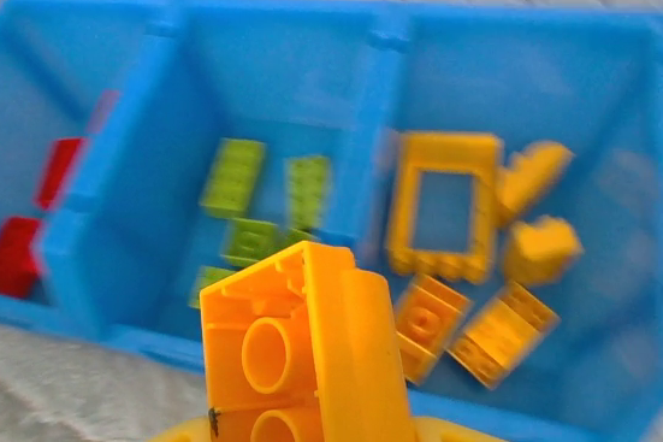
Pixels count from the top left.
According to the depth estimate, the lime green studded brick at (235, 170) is three hundred sixty-seven millimetres from the camera.
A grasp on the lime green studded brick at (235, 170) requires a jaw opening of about thirty-eight millimetres.
